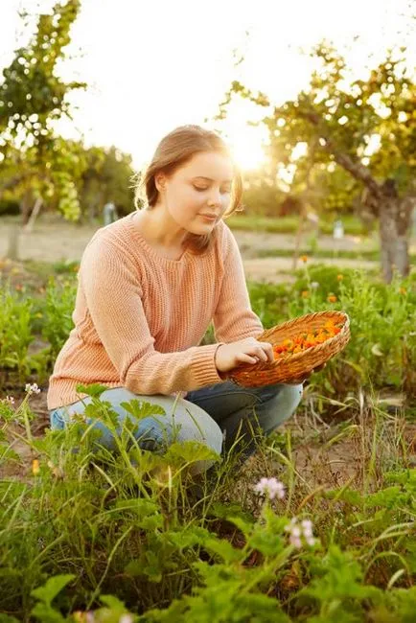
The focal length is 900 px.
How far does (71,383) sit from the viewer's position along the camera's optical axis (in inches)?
99.7

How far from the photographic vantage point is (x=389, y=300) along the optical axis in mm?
4098

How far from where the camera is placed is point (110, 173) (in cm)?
2827

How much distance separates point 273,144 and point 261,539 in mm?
6468

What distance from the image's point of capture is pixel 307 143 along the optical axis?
7.70m

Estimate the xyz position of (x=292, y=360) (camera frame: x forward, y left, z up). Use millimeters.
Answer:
(2256, -213, -124)

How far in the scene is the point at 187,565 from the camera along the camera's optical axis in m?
1.83

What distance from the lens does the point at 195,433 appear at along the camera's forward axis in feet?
7.50

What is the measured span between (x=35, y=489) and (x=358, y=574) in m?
0.74

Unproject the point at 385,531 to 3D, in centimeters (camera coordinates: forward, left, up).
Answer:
(158, -31, -39)

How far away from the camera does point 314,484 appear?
2.21m

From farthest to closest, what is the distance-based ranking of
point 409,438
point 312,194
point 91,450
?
point 312,194 → point 409,438 → point 91,450

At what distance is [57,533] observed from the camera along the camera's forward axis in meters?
1.82

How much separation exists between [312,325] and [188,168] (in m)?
0.61

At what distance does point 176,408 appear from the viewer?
2334 mm

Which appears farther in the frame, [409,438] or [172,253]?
[409,438]

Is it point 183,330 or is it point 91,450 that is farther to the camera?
point 183,330

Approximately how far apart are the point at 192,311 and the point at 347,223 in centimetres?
3008

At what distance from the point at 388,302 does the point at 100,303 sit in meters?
1.96

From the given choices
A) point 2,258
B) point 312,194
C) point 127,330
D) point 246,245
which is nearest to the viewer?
point 127,330

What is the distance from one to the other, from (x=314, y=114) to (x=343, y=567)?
20.5 ft

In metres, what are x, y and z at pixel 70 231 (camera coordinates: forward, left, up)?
(23.03, 3.52, 2.05)

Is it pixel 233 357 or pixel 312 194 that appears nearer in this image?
pixel 233 357
